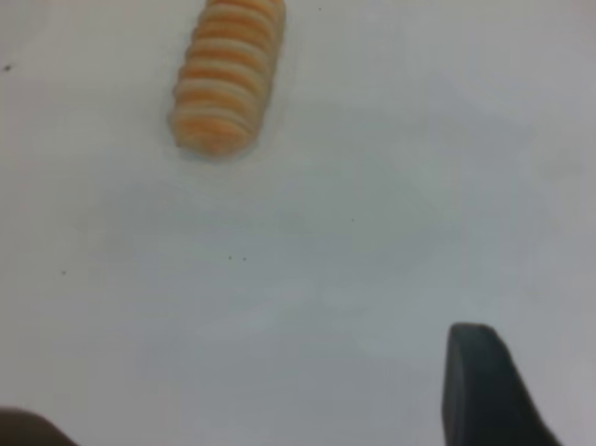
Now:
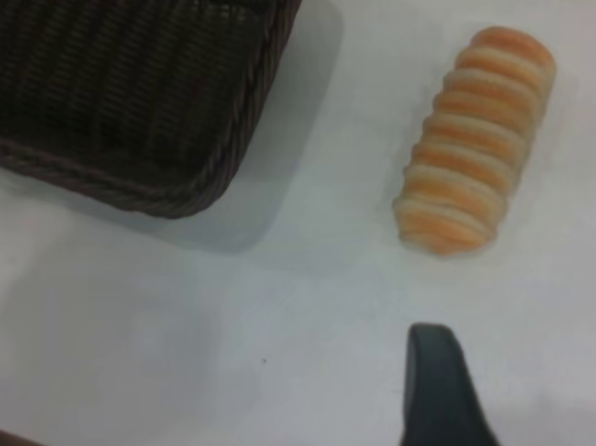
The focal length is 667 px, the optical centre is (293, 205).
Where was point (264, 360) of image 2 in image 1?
[62, 272]
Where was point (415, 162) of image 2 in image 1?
[181, 80]
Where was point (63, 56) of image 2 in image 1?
out of view
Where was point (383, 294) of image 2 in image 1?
[169, 200]
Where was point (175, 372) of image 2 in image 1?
out of view
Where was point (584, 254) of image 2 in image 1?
[328, 146]
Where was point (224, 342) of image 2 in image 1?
[20, 262]
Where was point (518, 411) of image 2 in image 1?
[291, 271]
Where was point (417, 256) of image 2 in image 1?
[195, 165]
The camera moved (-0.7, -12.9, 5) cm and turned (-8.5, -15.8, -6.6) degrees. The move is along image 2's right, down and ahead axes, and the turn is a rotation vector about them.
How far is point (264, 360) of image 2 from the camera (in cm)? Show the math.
In image 1: (62, 272)
Lens distortion: small
With the camera's turn undone = (62, 272) rotated by (8.5, 15.8, 6.6) degrees = (254, 156)
Shift in y = 156 - 360 = -204 px
Pixels from centre = 156 - 205 = -49 px
Depth = (focal length * move down - pixels from centre * move ahead) / shift = (667 * (-12.9) - (-49) * 5) / (-204) = (-8604.3 - (-245)) / (-204) = -8359.3 / (-204) = 41.0 cm
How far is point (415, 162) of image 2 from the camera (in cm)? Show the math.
In image 1: (181, 80)
Lens distortion: small
With the camera's turn undone = (181, 80) rotated by (8.5, 15.8, 6.6) degrees = (387, -27)
Shift in y = -27 - 162 = -189 px
Pixels from centre = -27 - 205 = -232 px
Depth = (focal length * move down - pixels from centre * move ahead) / shift = (667 * (-12.9) - (-232) * 5) / (-189) = (-8604.3 - (-1160)) / (-189) = -7444.3 / (-189) = 39.4 cm
